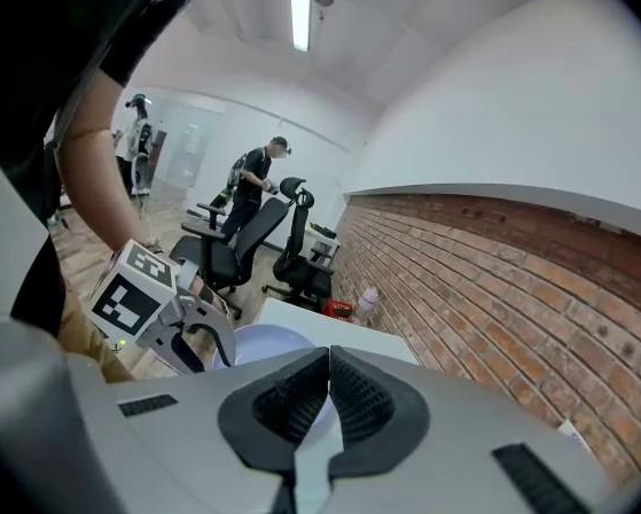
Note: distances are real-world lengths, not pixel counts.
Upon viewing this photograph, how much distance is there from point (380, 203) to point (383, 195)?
10.5cm

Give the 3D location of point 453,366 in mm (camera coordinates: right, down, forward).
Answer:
(462, 386, 450)

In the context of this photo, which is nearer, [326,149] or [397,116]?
[397,116]

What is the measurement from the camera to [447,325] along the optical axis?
21.78 inches

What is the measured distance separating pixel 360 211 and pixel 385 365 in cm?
231.9

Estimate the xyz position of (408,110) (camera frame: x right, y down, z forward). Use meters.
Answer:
(0.989, -1.678, 1.490)

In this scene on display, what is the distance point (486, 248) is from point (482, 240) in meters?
0.047

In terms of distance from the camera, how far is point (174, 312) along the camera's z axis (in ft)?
0.476

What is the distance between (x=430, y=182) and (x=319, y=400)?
39.94 inches

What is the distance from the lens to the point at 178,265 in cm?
19.4

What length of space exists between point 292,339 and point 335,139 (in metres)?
3.656

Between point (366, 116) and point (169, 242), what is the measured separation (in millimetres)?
4161

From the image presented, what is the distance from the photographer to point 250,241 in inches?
49.46

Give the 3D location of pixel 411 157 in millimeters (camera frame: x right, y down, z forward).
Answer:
(660, -734, 1081)

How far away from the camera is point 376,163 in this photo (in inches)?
72.79

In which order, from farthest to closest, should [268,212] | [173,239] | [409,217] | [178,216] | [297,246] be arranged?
[178,216], [173,239], [297,246], [268,212], [409,217]

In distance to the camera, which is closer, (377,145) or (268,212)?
(268,212)

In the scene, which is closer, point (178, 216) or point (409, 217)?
point (409, 217)

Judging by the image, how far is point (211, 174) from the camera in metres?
2.973

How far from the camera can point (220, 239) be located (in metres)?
0.883

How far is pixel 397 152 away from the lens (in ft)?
4.550

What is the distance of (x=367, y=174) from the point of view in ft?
6.622

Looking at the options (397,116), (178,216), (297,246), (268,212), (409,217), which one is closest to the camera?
(409,217)
